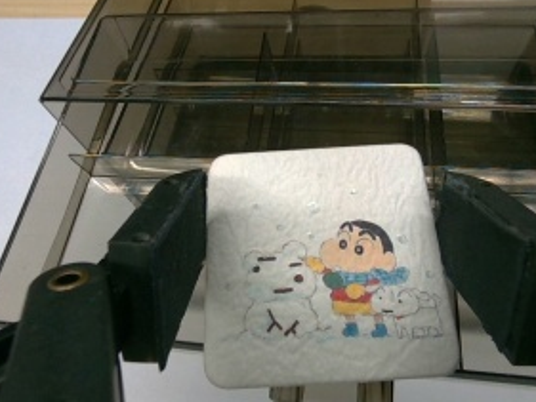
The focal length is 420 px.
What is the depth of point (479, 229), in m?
0.076
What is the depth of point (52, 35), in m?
0.346
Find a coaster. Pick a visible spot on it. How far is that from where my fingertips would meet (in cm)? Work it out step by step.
Where the fingertips would meet: pixel (318, 197), depth ≈ 11.2 cm
Coaster: pixel (329, 305), depth ≈ 8.1 cm
Forward = object depth − fingertip depth = 8.1 − 11.2 = -3.1 cm
Right of the fingertips ≈ 0.0 cm
Down from the fingertips ≈ 2.0 cm
Total distance = √(forward² + right² + down²) = √((-3.1)² + 0.0² + 2.0²) = 3.7 cm
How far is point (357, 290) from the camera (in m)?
0.082
